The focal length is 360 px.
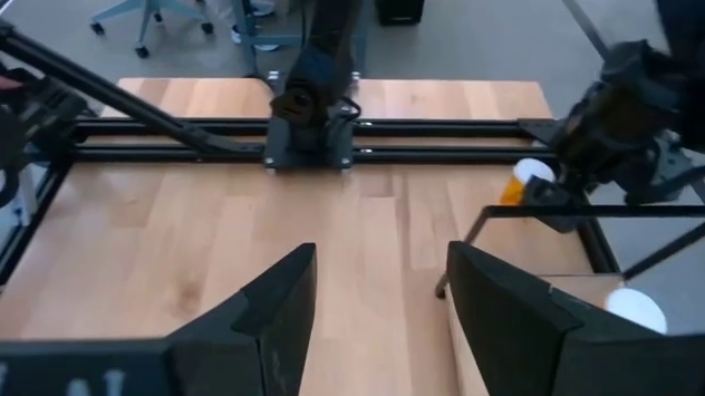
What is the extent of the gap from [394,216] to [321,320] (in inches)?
6.50

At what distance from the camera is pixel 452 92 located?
0.632 meters

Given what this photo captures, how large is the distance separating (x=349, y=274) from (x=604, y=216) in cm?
26.6

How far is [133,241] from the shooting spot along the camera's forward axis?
0.454 meters

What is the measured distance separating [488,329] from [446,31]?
254.3 centimetres

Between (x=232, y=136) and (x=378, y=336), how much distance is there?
0.360m

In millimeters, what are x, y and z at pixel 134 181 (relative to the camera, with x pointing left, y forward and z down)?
(312, 506, -24)

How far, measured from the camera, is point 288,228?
47.2cm

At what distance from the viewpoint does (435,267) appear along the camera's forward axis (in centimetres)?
44.8

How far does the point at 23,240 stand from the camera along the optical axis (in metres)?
0.449

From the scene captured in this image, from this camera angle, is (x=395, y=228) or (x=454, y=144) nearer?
(x=395, y=228)

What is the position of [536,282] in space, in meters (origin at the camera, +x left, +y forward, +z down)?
(-0.039, 0.077, 0.018)

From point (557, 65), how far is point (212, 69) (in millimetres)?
2008

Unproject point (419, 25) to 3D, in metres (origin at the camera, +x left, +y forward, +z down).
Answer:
(-0.441, 2.340, -1.133)

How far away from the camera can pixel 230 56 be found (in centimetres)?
204.4

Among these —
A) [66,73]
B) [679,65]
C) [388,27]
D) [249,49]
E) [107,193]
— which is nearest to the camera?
[679,65]

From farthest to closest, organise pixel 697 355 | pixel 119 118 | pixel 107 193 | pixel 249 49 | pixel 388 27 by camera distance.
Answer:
1. pixel 388 27
2. pixel 249 49
3. pixel 119 118
4. pixel 107 193
5. pixel 697 355

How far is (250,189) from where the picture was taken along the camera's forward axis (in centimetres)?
50.5

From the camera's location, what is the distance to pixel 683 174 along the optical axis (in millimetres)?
323

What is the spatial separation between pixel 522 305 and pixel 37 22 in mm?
3157

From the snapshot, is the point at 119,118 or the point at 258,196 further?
the point at 119,118

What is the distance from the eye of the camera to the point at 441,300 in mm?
424

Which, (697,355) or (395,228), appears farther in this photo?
(395,228)
